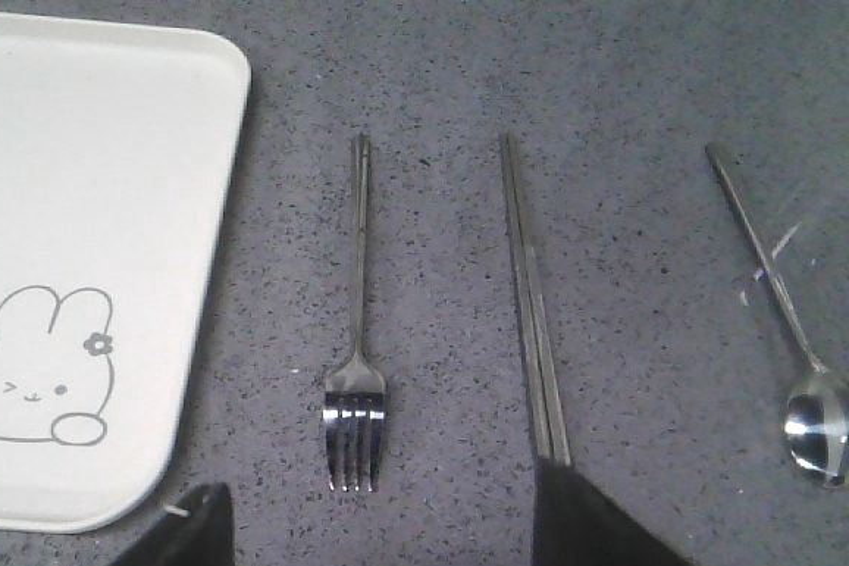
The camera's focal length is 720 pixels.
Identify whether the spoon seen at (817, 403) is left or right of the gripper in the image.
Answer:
Right.
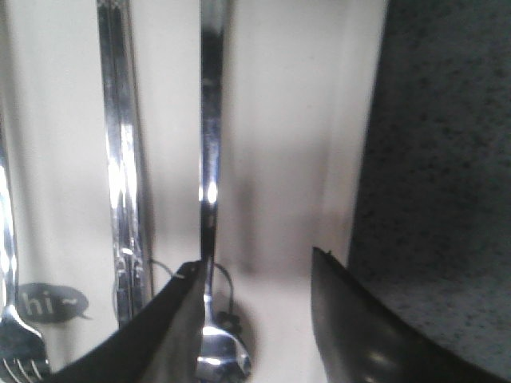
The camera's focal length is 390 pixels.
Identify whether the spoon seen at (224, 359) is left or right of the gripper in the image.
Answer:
Left.
